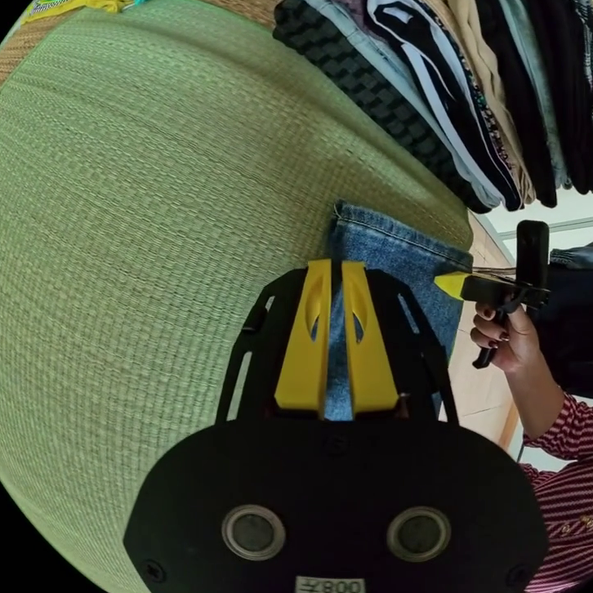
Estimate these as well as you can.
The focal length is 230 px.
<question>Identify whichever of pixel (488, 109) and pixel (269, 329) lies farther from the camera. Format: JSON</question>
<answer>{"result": "pixel (488, 109)"}</answer>
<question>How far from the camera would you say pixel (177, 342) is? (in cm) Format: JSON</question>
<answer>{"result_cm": 15.1}</answer>
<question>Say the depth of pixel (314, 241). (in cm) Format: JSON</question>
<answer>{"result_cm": 19.1}</answer>
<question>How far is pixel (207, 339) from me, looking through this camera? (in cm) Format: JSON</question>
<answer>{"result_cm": 15.9}</answer>
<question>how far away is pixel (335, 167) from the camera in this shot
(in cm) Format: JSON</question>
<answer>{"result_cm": 19.7}</answer>
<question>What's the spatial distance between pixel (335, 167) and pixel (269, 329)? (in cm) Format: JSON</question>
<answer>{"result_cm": 17.9}</answer>
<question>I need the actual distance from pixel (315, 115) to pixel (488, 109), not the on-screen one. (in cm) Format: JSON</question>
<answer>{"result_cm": 17.7}</answer>
